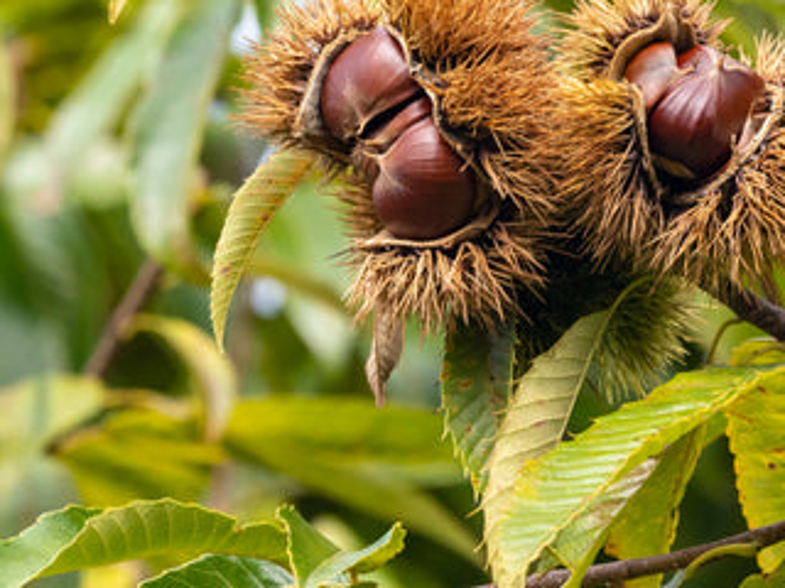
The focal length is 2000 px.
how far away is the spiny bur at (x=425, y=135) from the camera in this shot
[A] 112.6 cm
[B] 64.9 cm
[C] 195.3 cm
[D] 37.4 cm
[D]
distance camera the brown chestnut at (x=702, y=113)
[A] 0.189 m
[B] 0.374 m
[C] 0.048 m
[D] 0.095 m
[B]
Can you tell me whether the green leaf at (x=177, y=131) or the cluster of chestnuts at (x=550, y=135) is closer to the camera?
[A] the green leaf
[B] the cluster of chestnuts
[B]
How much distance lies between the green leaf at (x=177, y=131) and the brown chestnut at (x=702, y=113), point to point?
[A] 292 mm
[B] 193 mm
[A]
